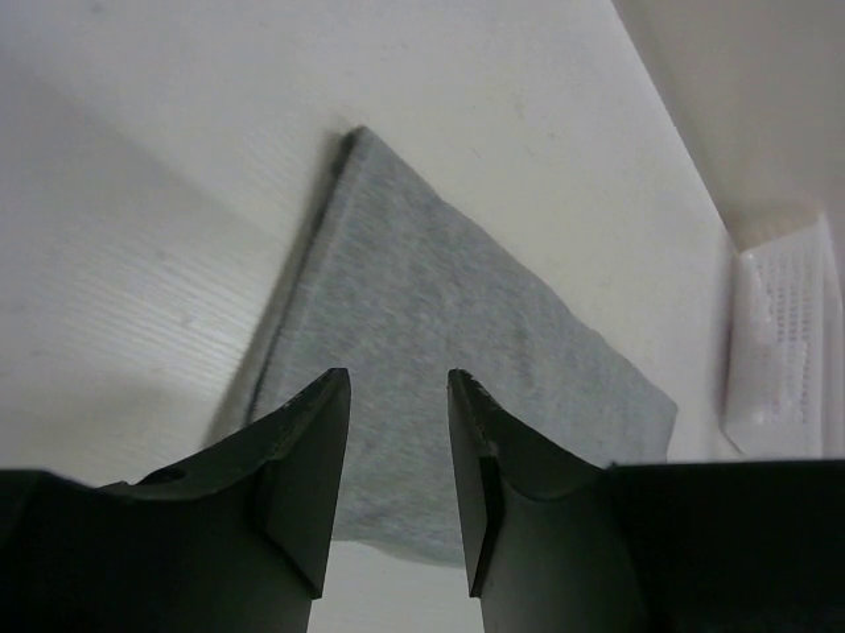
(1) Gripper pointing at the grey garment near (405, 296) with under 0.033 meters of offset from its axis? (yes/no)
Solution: no
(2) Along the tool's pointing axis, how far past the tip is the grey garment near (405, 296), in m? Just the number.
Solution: 0.103
